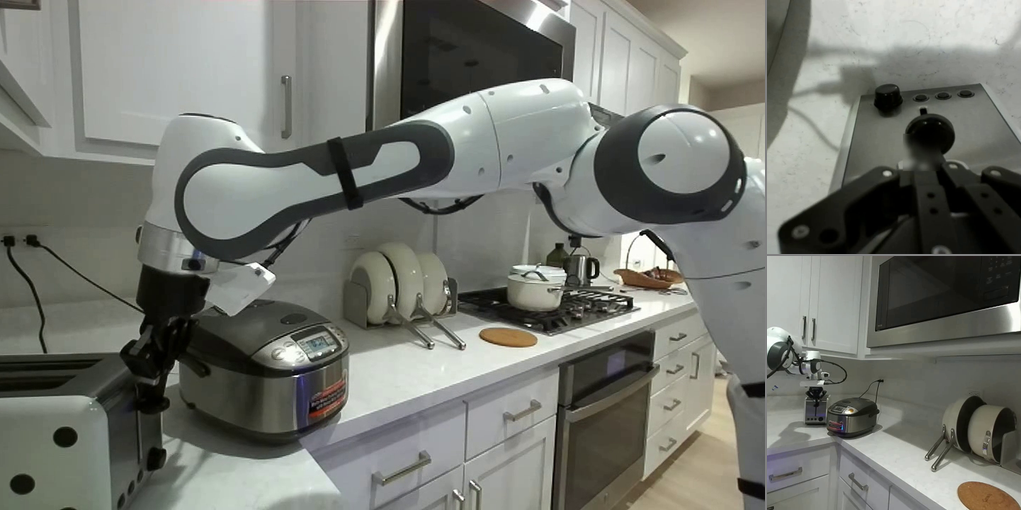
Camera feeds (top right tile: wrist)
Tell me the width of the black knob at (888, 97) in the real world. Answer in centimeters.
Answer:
2.7 cm
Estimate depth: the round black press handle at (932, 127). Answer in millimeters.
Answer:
167 mm
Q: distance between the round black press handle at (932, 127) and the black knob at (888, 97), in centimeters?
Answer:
9.2 cm
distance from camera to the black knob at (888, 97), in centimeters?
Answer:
25.0 cm
